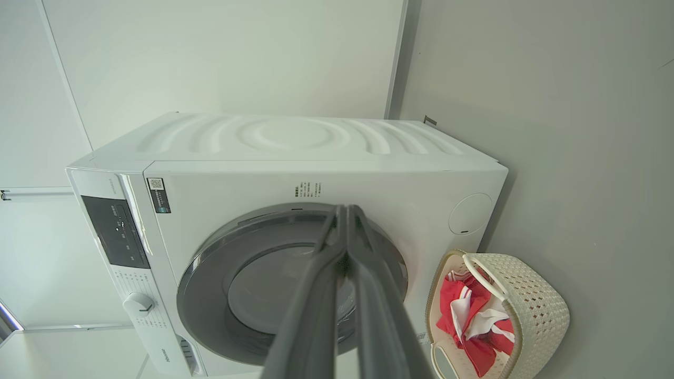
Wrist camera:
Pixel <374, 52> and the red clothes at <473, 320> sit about 757 mm from each other.
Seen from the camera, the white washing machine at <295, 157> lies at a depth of 397 mm.
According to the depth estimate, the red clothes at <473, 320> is 445 mm from the camera.
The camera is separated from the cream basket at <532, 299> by 361 mm.
